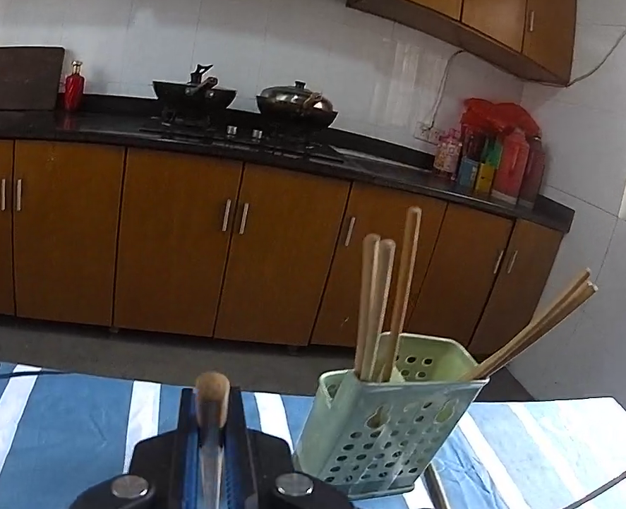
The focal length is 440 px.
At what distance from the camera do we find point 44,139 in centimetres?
112.5

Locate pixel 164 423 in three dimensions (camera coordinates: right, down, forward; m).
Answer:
(-0.134, 0.159, 0.366)

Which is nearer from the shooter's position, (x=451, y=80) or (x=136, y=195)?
(x=136, y=195)

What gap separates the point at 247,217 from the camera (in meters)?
1.417

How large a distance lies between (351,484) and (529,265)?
1.798m

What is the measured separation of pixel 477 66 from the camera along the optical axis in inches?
80.46

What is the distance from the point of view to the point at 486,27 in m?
1.609

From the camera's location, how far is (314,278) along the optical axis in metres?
1.572

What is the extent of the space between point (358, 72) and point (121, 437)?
1902mm

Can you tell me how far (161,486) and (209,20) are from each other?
1.926 metres

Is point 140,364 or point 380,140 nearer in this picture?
point 140,364

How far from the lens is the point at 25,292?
4.196ft

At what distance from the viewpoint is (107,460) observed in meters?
0.302

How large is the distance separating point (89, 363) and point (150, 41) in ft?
4.371

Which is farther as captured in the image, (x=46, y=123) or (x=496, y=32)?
(x=496, y=32)

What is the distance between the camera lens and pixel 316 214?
4.854ft

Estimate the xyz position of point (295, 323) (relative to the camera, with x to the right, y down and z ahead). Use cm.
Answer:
(-6.4, 26.0, 162.9)

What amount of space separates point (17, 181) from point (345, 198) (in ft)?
3.600

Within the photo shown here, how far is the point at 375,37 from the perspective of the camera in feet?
6.100

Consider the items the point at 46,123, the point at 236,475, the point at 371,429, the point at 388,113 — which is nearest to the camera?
the point at 236,475

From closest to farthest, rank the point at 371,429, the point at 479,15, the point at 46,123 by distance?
the point at 371,429 < the point at 46,123 < the point at 479,15

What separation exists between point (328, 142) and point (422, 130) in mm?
504

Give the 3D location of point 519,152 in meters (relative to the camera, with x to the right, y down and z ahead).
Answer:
(0.980, -0.477, 1.823)
